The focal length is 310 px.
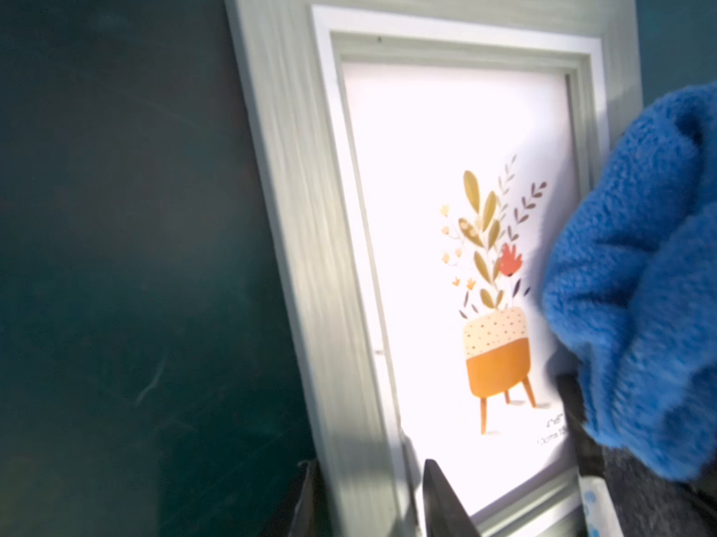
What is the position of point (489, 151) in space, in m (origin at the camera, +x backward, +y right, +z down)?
(-0.118, 0.051, -0.042)

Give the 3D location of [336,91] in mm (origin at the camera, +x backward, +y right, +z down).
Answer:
(-92, -6, -49)

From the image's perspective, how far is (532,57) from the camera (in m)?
0.125

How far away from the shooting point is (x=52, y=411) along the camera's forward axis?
0.078 metres

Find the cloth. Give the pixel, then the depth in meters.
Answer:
(694, 280), 0.081 meters

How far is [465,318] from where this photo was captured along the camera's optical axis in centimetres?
11.3

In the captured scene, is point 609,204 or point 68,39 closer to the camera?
point 68,39

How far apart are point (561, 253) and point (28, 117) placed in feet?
0.533

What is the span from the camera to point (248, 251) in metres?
0.092

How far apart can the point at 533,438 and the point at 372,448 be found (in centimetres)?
7.7

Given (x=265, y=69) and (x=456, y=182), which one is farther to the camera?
(x=456, y=182)

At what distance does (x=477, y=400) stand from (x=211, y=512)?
94 mm

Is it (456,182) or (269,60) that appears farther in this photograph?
(456,182)

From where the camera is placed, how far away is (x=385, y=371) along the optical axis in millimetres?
95

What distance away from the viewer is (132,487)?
0.083 meters

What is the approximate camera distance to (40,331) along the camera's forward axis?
3.07 inches

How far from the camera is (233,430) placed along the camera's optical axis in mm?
91

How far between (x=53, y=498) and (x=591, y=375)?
16.1 cm
